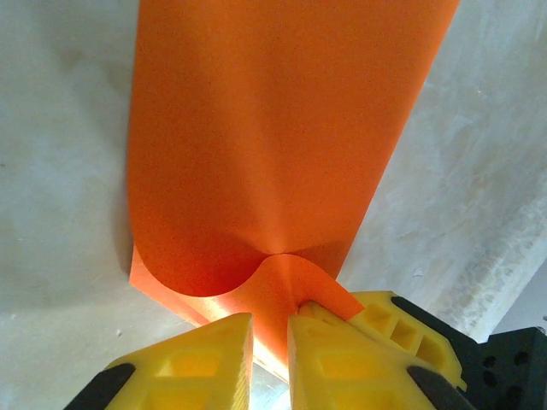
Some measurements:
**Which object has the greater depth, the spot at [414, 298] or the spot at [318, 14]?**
the spot at [414, 298]

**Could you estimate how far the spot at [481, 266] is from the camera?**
around 31.2 cm

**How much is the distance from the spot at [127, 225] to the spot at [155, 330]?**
around 4.3 cm

